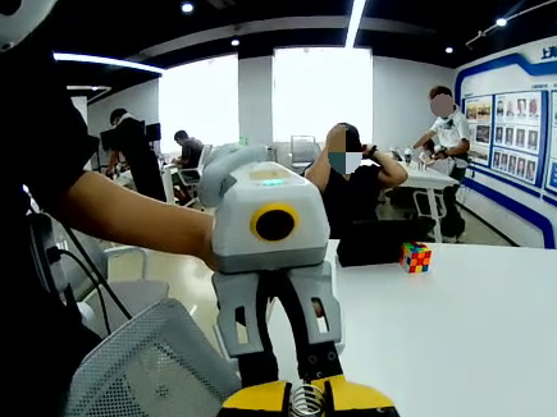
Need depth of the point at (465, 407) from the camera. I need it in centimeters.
21.2
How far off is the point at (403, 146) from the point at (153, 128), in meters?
4.686
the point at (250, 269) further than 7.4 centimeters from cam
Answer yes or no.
Yes.
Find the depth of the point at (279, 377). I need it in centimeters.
31.6
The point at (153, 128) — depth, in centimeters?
482.7
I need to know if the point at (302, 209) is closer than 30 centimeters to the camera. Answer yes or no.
Yes.
